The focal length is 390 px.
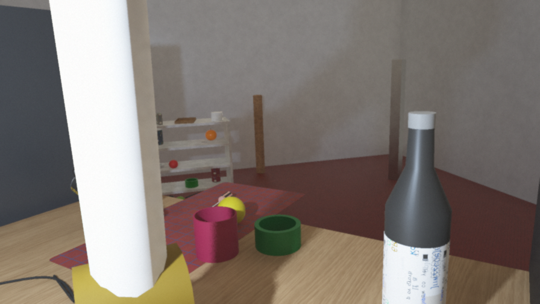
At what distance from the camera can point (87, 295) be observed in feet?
1.27

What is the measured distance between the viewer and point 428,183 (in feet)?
1.45

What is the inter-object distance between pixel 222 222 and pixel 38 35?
0.76 meters

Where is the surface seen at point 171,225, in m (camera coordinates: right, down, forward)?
(-0.234, 0.174, 0.917)

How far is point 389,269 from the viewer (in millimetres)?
476

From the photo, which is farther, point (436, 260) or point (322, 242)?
point (322, 242)

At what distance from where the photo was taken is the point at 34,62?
102.6 cm

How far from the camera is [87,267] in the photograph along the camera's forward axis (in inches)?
16.42

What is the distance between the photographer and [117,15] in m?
0.32

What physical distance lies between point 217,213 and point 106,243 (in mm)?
423

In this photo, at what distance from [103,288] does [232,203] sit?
49.0 cm

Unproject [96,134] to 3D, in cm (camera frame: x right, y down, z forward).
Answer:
(-15.4, -1.5, 34.4)

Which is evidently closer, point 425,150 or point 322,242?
point 425,150

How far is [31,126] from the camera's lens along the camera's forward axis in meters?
1.03

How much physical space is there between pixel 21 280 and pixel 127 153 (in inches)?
20.21

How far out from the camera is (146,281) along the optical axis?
1.324 feet

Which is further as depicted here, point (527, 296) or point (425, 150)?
point (527, 296)

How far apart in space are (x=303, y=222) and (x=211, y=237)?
223.4cm

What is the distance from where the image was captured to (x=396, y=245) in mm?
458

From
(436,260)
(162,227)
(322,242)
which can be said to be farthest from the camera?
(322,242)

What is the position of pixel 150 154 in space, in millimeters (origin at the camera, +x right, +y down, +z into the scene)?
(-117, 3, 379)

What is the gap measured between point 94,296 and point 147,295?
2.01 inches

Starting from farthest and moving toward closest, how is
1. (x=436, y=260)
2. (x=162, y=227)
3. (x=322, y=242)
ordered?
1. (x=322, y=242)
2. (x=436, y=260)
3. (x=162, y=227)
